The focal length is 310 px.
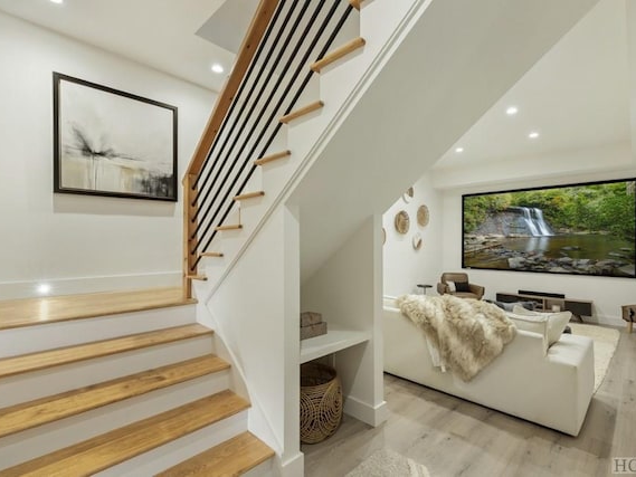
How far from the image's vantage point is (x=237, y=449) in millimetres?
1697

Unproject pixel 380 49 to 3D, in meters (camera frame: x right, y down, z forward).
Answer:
(0.24, -0.71, 1.17)

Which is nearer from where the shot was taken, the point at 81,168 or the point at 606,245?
the point at 81,168

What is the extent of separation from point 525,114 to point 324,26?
364 cm

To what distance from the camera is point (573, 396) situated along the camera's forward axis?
1.99m

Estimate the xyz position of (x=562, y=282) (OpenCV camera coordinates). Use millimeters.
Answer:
(4434, 786, 5488)

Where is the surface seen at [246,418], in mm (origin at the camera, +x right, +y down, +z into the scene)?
(-417, 1059, 1848)

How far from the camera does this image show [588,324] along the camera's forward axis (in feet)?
16.5

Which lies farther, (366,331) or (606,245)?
(606,245)

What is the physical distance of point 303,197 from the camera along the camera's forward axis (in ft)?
5.40

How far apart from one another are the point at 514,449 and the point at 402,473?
0.80 metres

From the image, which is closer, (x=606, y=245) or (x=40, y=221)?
(x=40, y=221)

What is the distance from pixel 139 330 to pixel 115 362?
30 centimetres

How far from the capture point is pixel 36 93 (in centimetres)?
267

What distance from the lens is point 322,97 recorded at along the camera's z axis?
4.59 ft

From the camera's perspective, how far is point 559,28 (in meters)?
1.40

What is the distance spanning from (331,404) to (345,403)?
0.35 meters

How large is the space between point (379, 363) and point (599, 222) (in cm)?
530

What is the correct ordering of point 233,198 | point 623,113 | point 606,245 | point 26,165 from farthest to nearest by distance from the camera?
1. point 606,245
2. point 623,113
3. point 26,165
4. point 233,198

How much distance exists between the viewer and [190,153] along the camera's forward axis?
3540mm

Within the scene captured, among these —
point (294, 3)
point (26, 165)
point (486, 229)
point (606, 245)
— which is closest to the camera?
point (294, 3)

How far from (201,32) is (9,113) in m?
1.66

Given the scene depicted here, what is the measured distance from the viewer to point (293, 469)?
1.67 m
